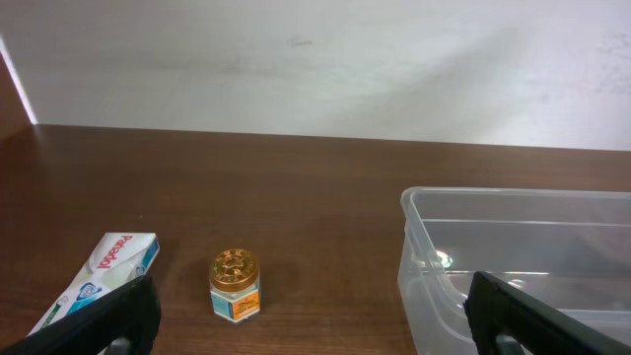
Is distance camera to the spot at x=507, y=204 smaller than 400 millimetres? Yes.
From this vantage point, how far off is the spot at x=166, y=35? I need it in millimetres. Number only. 549
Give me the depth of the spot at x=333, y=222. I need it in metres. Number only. 0.398
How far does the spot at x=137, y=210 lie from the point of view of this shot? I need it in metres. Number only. 0.401
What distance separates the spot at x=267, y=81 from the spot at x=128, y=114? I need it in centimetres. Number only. 28.5
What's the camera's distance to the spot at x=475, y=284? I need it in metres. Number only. 0.091
